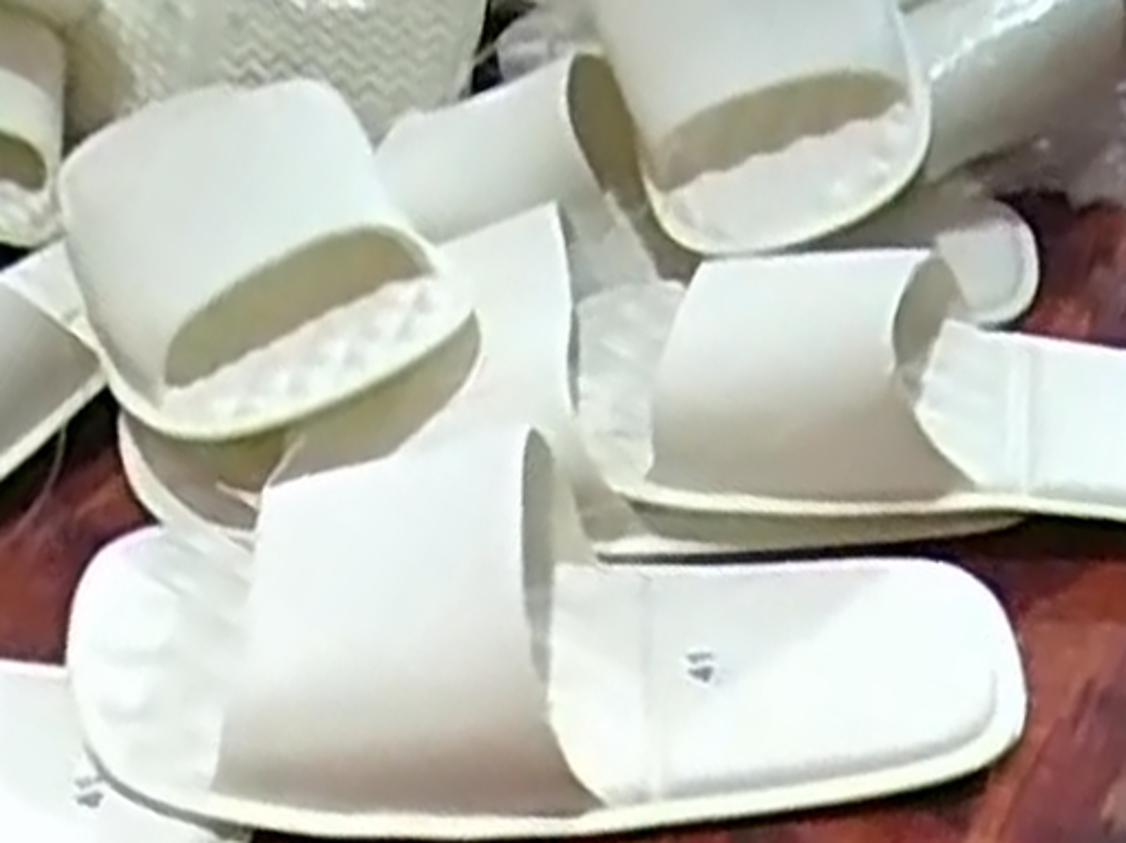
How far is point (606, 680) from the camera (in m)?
0.416
